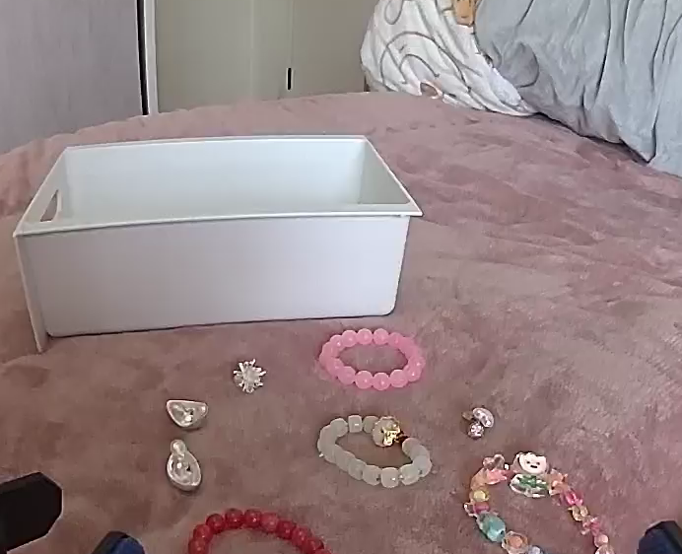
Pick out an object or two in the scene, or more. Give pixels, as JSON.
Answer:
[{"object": "multicoloured bracelet", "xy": [543, 520]}]

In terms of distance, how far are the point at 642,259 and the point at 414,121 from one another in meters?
0.502

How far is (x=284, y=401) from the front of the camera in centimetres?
37.2

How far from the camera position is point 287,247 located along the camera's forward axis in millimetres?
436

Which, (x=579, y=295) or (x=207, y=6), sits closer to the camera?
(x=579, y=295)

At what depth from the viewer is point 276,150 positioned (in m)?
0.564

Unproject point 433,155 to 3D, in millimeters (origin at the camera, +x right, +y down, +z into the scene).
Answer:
(129, -176, 848)

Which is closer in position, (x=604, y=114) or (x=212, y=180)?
(x=212, y=180)

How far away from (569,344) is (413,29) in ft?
2.829

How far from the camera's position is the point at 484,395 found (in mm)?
371

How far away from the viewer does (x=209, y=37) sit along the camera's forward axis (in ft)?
8.380

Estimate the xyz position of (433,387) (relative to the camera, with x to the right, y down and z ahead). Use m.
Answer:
(0.059, 0.071, 0.384)

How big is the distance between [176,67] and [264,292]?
2.367 m

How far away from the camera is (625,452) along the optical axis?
311 millimetres

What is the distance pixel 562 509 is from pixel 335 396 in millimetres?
160

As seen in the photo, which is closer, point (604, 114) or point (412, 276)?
point (412, 276)

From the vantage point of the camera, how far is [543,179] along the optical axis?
81.1cm

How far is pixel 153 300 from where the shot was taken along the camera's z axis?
0.436 meters
